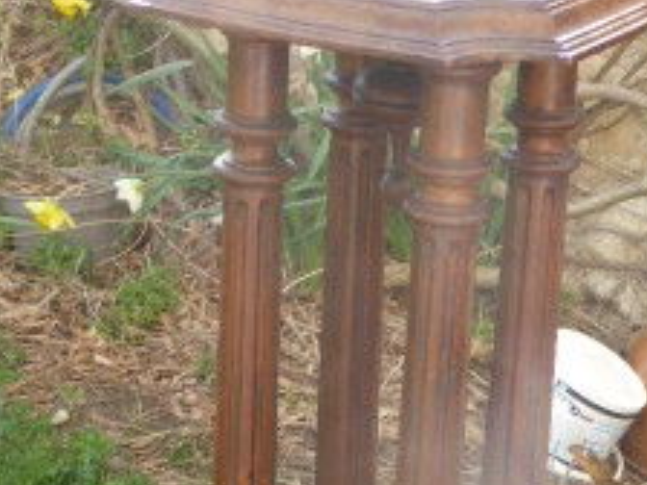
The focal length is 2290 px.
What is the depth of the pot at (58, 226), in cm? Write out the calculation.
Endpoints: (8, 236), (136, 217)
True size ~ 24.1 cm
Size in the image = sqrt((136 - 8)**2 + (236 - 217)**2) = 129 px
Depth = focal length * true size / size in the image = 2290 * 24.1 / 129 = 427.8 cm
